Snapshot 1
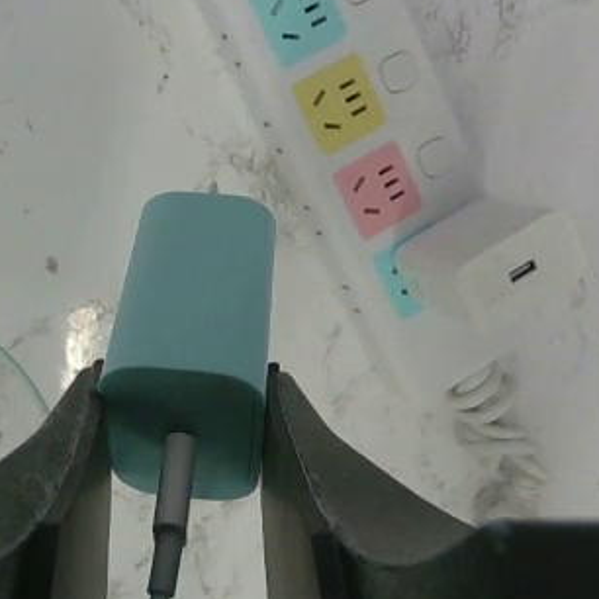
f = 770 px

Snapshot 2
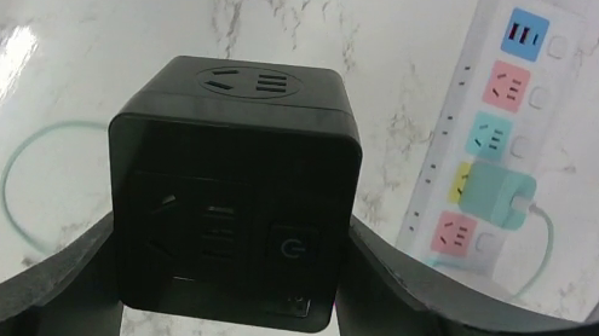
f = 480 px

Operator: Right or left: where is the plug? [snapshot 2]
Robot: Right
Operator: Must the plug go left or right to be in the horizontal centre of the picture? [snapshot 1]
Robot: Left
